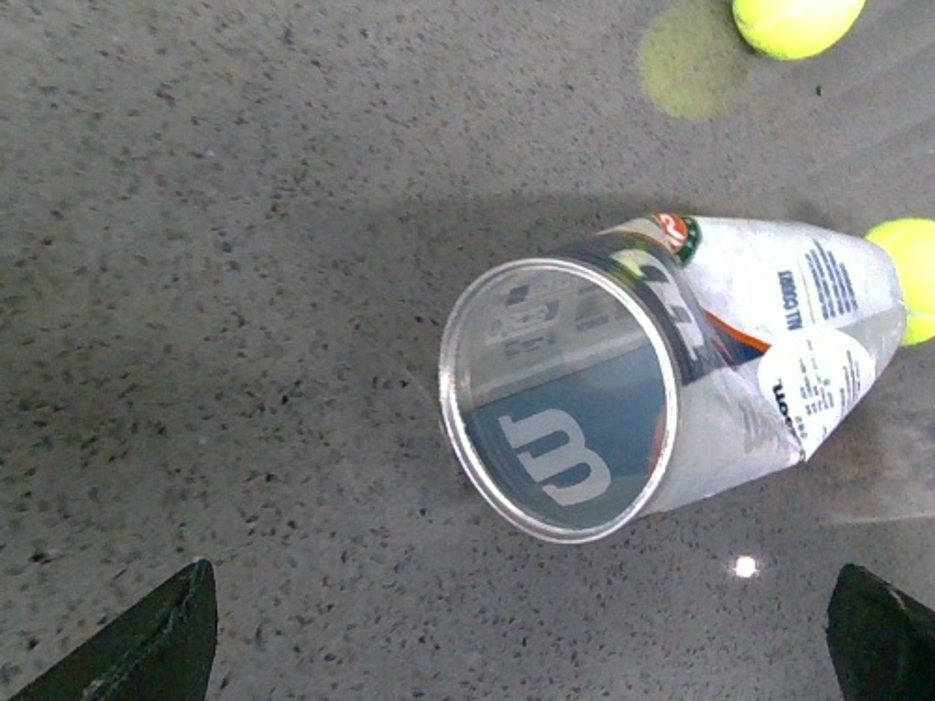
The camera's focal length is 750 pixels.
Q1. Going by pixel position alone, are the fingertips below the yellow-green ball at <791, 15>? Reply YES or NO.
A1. YES

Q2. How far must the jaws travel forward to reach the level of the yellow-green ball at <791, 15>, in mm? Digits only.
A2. 365

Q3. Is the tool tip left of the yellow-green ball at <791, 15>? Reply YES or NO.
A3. YES

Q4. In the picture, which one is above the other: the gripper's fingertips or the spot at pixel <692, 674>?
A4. the gripper's fingertips

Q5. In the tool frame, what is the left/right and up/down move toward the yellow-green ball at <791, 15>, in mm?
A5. 171 right and 67 up

